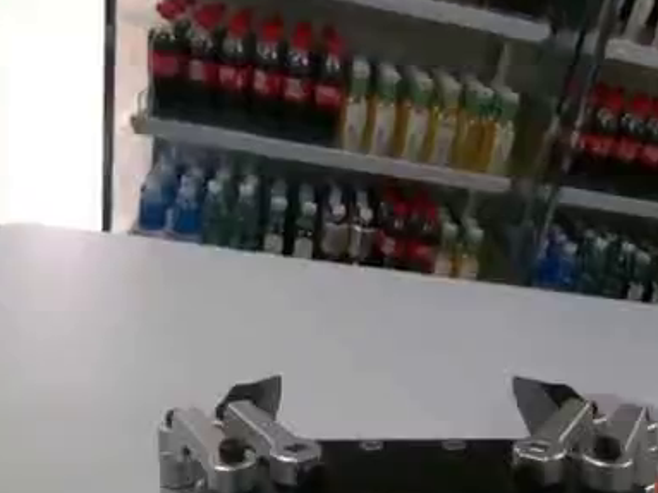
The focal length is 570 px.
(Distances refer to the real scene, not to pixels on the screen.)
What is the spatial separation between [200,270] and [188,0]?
3.405 feet

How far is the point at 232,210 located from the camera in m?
1.375

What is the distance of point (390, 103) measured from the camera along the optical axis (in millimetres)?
1299

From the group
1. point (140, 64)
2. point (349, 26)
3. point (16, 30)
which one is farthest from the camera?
point (16, 30)

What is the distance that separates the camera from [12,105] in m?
1.876

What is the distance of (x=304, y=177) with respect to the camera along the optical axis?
1.566m

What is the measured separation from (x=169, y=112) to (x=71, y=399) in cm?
102.3

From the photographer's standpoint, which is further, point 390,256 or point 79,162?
point 79,162

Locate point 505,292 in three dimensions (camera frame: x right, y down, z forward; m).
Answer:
(0.196, 0.051, 0.616)

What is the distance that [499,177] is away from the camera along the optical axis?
4.448 feet

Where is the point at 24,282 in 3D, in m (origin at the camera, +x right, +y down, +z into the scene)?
(-0.249, 0.030, 0.481)

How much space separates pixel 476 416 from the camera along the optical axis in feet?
1.355

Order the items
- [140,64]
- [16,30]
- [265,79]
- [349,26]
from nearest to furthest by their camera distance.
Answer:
[265,79]
[140,64]
[349,26]
[16,30]

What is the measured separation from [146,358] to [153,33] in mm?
1013

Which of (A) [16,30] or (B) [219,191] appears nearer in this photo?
(B) [219,191]

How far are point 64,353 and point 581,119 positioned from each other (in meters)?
1.116

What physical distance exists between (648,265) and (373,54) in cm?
94.7

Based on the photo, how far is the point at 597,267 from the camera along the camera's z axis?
4.769ft

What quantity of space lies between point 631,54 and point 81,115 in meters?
1.629

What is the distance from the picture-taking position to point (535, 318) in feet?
1.878

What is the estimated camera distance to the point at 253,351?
0.444m

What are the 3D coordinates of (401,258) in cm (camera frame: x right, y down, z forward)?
(18.4, 3.0, 142.5)
